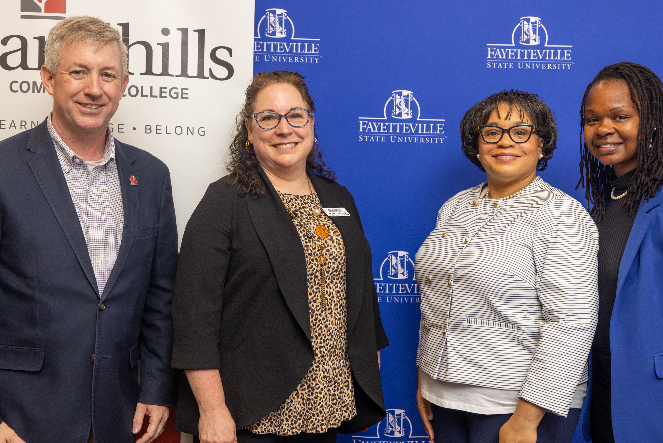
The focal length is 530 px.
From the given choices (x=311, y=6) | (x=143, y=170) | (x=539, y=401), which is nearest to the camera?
(x=539, y=401)

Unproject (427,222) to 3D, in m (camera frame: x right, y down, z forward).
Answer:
(0.42, 0.00, 2.29)

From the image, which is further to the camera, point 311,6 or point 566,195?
point 311,6

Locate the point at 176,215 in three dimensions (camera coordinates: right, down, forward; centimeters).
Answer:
(-56, -3, 196)

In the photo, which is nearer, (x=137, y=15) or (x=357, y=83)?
(x=137, y=15)

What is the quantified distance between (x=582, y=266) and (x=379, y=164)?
1.08 metres

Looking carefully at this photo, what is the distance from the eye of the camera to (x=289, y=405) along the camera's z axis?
1526 mm

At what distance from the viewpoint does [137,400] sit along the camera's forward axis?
1.76 m

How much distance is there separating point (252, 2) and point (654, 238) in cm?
155

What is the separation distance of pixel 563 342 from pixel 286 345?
0.75m

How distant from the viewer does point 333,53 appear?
2237mm

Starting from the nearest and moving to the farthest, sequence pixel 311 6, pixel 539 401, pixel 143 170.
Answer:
pixel 539 401 → pixel 143 170 → pixel 311 6

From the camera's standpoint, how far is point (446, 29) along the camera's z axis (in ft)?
7.21

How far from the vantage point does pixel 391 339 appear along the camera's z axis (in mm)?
2317

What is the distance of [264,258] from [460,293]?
57 cm

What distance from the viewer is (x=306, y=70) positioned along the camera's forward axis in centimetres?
225

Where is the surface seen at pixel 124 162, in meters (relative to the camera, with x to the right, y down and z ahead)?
(-0.64, -0.19, 1.69)

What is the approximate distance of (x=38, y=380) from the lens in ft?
5.11

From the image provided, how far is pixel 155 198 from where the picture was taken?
173cm

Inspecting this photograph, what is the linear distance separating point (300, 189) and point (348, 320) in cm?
43

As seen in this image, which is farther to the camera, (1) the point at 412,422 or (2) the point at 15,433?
(1) the point at 412,422

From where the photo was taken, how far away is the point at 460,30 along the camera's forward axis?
220 cm

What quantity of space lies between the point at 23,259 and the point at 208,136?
707mm
